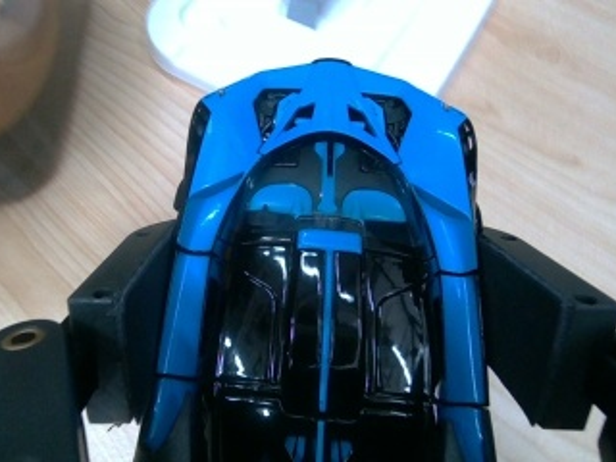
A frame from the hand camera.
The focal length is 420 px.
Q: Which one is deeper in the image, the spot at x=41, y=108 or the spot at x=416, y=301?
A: the spot at x=41, y=108
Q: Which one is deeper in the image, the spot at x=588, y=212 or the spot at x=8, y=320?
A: the spot at x=588, y=212
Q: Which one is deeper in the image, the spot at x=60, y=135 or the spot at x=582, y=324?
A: the spot at x=60, y=135
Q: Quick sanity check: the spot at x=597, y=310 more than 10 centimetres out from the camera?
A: no
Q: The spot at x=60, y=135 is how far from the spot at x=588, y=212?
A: about 26.4 centimetres
